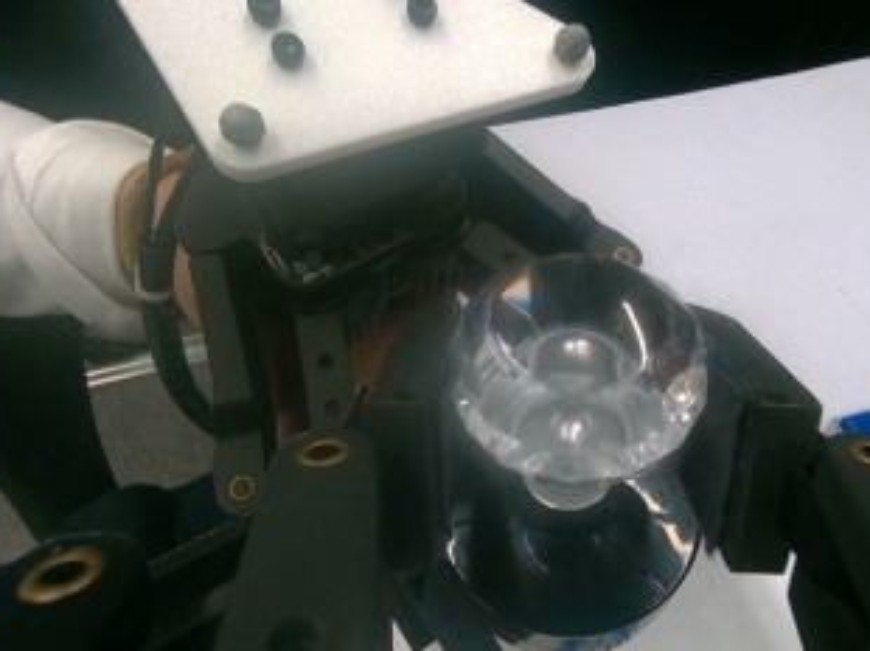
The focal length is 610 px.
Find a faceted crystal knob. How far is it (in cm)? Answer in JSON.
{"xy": [579, 385], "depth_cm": 7.5}
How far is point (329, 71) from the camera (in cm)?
9.0
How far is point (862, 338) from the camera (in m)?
0.275
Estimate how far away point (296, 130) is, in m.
0.088
